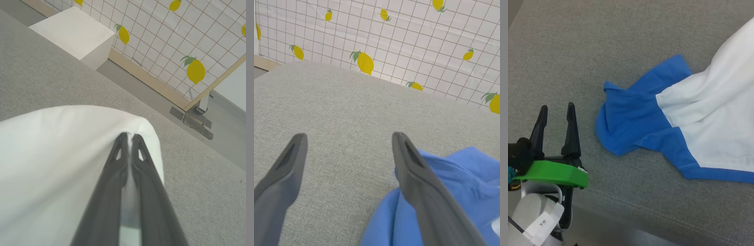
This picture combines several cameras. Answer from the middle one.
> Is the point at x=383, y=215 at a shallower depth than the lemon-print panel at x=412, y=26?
Yes
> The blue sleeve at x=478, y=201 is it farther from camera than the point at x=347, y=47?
No
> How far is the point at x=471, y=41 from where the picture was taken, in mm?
856 millimetres
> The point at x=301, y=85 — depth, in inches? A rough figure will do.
15 inches
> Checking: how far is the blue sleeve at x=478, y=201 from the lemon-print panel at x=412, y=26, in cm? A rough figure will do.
80 centimetres
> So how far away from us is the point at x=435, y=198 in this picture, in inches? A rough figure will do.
3 inches
